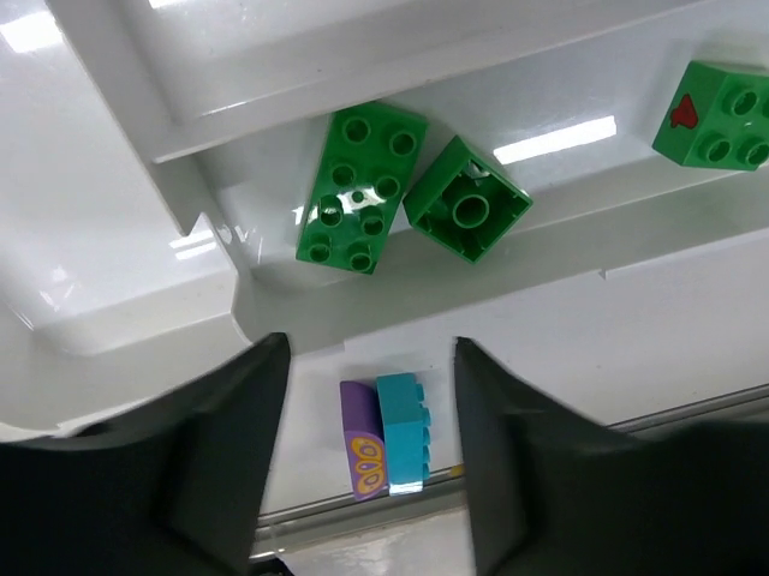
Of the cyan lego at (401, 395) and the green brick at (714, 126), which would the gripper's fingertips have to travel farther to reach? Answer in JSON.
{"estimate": "green brick"}
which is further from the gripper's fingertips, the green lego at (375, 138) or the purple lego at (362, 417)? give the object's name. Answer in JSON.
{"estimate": "purple lego"}
